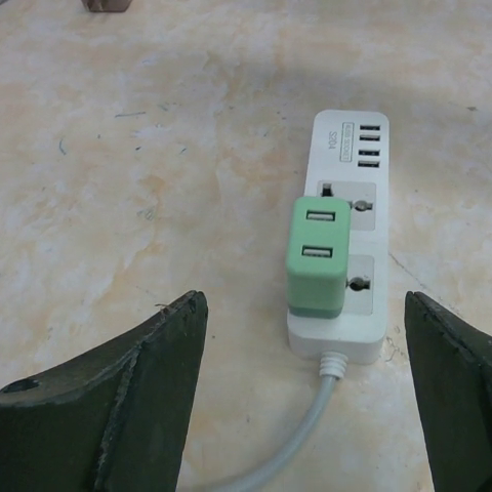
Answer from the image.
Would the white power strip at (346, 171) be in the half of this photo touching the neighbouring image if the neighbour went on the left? no
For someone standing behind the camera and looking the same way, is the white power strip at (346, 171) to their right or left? right
